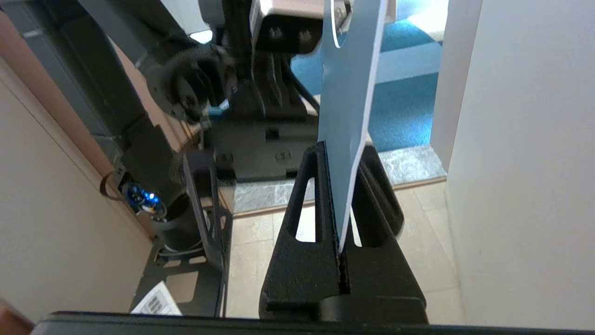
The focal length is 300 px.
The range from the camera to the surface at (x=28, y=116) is 725mm.
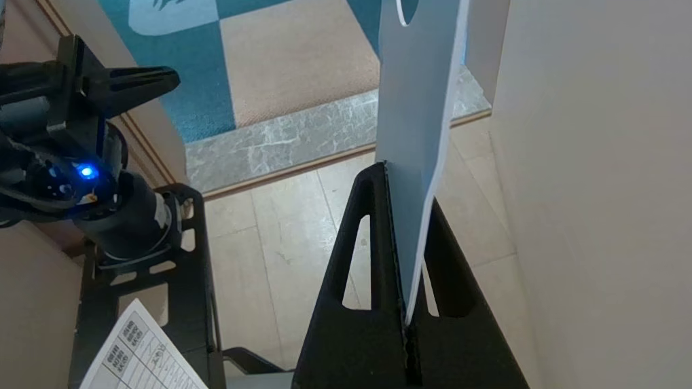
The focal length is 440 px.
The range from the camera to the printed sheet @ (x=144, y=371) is 267mm.
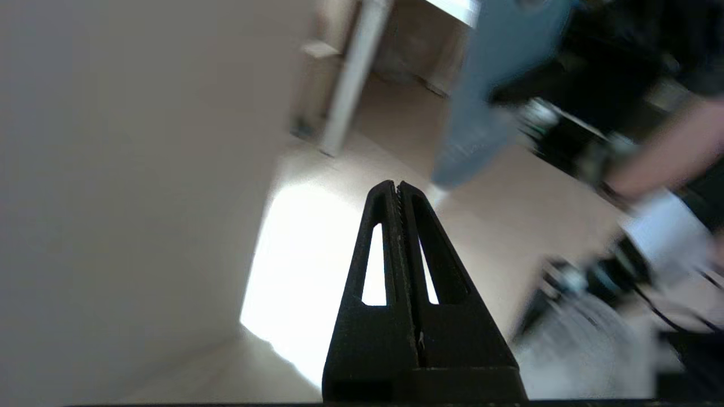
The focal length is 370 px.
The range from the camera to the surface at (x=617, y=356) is 301mm.
